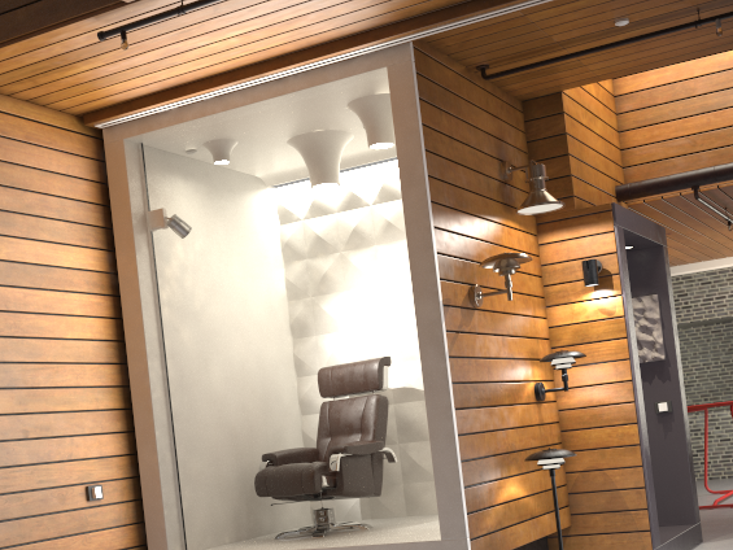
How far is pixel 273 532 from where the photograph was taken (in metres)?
7.51

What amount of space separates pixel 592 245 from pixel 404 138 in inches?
72.5

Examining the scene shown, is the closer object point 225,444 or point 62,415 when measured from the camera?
point 62,415

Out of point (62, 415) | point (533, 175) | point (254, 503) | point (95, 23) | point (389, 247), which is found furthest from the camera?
point (389, 247)

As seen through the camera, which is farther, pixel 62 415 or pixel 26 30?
pixel 62 415

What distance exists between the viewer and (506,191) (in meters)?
7.04

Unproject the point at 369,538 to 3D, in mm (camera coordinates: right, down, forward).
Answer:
(14, 1465, 6276)

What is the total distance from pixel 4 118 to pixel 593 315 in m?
3.66

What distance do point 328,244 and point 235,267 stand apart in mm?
751

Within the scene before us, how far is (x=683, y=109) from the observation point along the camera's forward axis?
8499 mm

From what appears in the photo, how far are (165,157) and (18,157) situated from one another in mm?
1099

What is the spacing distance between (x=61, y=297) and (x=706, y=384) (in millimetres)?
11054

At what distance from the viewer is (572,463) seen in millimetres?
7225

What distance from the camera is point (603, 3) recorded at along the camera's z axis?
19.6ft

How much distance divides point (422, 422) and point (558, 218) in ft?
5.27

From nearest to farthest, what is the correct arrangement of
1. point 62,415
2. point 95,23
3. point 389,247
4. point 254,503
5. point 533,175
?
1. point 95,23
2. point 62,415
3. point 533,175
4. point 254,503
5. point 389,247

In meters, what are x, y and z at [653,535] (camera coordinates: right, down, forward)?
(1.78, 1.60, 6.96)

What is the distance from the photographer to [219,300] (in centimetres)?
744

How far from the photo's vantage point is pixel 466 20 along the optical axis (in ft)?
18.9

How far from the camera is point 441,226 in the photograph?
238 inches

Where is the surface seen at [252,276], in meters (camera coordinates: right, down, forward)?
(-0.77, 0.02, 7.84)

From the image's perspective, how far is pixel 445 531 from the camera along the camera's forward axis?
5.74 metres

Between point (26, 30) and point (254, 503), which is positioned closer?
point (26, 30)
